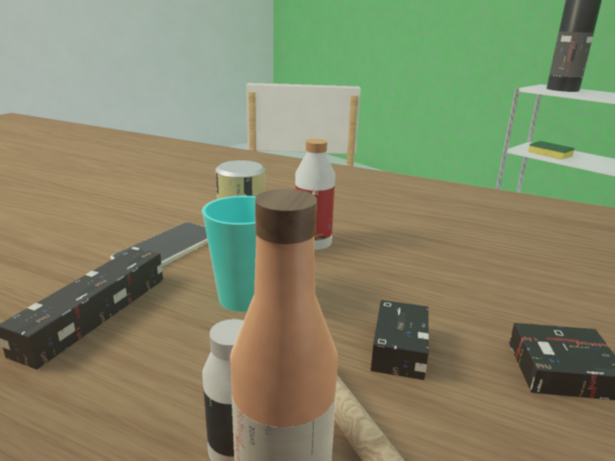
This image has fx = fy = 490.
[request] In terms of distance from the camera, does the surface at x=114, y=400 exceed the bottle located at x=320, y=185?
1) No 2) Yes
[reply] 1)
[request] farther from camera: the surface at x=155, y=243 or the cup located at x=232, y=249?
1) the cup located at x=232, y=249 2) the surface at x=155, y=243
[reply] 2)
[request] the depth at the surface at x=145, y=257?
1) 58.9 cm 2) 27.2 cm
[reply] 1)
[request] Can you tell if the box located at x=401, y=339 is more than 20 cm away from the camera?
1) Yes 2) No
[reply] 1)
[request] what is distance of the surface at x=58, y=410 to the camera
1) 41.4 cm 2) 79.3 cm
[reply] 1)
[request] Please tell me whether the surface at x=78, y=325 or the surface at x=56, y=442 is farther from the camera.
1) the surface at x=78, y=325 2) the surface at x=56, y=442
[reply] 1)
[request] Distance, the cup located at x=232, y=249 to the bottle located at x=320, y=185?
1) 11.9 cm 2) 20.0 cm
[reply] 2)
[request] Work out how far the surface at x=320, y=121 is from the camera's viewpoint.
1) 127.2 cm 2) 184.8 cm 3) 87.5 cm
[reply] 2)
